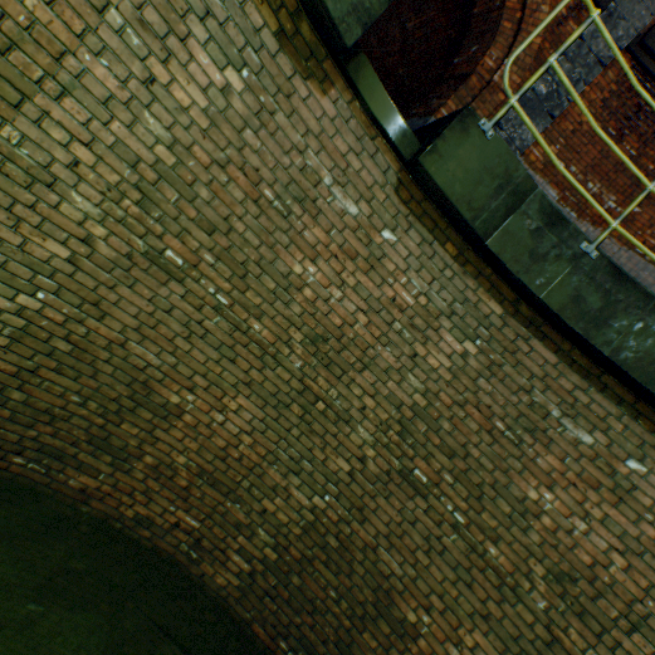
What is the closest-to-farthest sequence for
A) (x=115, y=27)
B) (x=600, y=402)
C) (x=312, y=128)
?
(x=115, y=27) < (x=312, y=128) < (x=600, y=402)

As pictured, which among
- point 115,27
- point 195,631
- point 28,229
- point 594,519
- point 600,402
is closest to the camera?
point 115,27

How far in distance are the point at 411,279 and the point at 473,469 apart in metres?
1.97

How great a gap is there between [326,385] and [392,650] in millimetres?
2608

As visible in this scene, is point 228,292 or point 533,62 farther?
point 533,62

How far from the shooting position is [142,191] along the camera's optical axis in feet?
9.86

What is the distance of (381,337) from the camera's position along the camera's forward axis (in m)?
4.00

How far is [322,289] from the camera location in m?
3.82

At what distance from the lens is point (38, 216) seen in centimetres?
275

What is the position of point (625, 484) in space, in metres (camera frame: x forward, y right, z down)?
(3.54, 2.69, 1.42)

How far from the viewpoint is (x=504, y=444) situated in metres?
3.90

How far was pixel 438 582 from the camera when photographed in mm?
3785

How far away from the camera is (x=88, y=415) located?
355 cm

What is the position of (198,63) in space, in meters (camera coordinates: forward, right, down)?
(2.78, -0.87, -1.77)

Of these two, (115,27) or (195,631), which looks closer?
(115,27)

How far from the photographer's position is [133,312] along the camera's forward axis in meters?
3.34

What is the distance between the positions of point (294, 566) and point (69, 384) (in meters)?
2.76

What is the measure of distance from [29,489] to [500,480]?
4.35 m

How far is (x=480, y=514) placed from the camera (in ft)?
12.5

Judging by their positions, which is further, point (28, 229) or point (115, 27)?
point (28, 229)

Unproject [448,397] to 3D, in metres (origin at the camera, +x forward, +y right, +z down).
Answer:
(4.01, 1.22, 0.71)

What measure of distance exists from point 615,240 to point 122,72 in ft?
24.9

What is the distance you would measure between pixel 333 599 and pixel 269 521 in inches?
39.6
